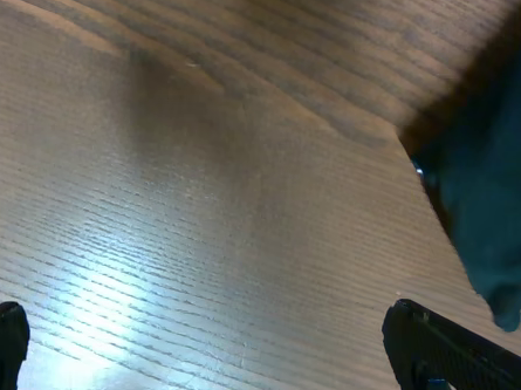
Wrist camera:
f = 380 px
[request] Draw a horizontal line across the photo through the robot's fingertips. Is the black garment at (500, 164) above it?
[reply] Yes
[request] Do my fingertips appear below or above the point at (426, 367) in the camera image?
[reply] Above
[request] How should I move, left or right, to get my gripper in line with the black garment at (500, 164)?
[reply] Right
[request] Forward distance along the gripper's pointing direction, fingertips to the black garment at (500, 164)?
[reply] Roughly 14.5cm
